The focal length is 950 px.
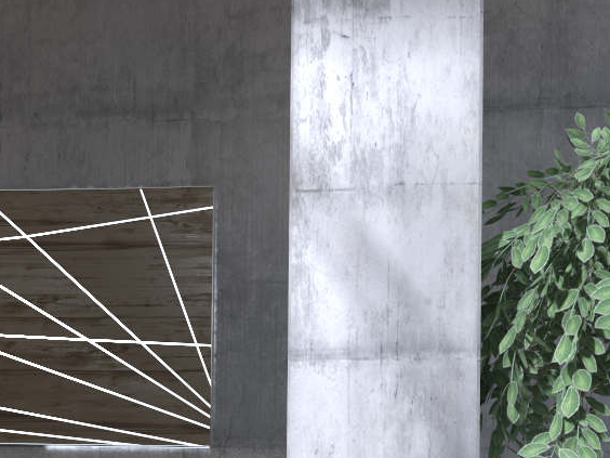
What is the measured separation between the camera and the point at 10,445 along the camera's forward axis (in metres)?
5.61

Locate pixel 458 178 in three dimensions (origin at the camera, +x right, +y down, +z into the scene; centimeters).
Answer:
(32, -10, 203)

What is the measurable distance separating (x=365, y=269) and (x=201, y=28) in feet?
13.6

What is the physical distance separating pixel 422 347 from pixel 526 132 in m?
3.73

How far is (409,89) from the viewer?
6.84 ft

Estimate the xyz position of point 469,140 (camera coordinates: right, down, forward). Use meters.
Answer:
(0.34, -0.18, 2.04)

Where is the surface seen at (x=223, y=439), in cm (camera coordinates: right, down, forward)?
(-48, 121, 541)

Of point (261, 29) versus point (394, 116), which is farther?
point (261, 29)

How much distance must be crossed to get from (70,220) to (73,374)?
92 cm

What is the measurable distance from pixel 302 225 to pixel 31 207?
13.5ft

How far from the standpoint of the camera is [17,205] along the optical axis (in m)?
5.85

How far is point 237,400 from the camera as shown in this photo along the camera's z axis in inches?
214

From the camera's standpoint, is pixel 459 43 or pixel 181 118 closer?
pixel 459 43

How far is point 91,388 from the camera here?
5542mm

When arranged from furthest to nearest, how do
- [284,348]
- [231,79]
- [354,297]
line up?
[231,79] → [284,348] → [354,297]

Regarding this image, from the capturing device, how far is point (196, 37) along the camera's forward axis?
592 cm

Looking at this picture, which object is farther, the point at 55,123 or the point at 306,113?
the point at 55,123

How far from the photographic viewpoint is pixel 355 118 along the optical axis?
2090 mm

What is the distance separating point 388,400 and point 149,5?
4.50 m

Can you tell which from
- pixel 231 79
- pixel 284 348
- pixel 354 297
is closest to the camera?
pixel 354 297

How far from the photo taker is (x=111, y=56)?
235 inches

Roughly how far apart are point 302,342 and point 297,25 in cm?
68

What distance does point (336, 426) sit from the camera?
197 centimetres
